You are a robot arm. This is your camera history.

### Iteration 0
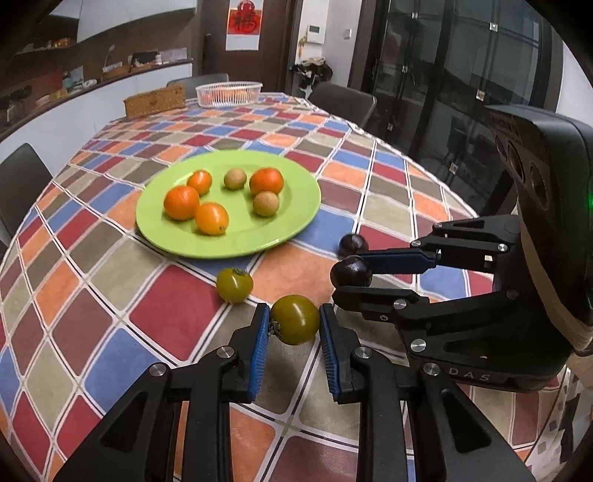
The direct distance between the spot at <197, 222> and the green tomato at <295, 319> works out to 0.138 meters.

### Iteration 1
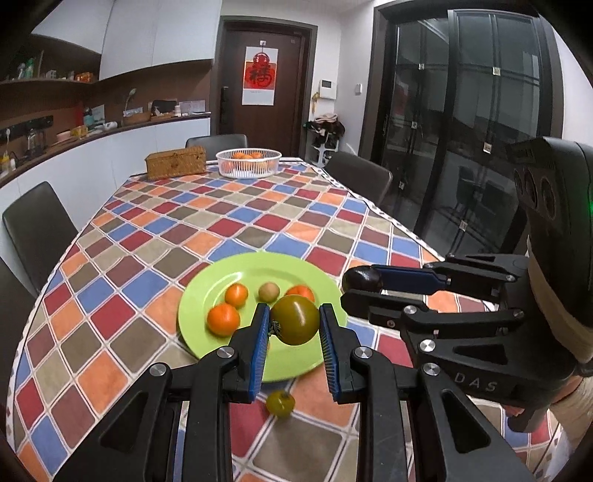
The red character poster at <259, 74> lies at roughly 1.761 meters from the camera.
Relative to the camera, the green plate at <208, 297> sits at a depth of 0.291 meters.
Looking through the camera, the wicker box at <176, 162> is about 0.758 meters away.

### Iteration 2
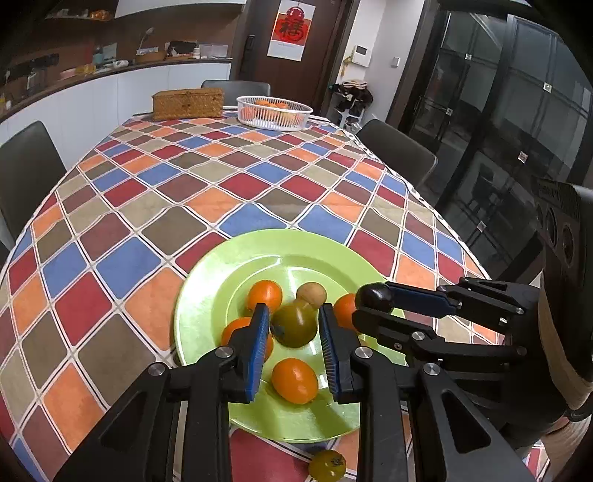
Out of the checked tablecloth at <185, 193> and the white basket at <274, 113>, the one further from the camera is the white basket.
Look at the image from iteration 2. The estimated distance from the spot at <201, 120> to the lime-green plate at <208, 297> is 0.670 meters.
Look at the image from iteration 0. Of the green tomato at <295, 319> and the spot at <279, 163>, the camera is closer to the green tomato at <295, 319>.
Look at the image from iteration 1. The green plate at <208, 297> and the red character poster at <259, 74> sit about 2.365 meters from each other.
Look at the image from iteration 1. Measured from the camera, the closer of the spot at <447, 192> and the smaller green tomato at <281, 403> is the smaller green tomato at <281, 403>.
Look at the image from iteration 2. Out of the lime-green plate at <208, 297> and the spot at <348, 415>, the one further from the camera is the lime-green plate at <208, 297>.
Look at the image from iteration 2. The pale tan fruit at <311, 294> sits 0.203 meters from the camera.
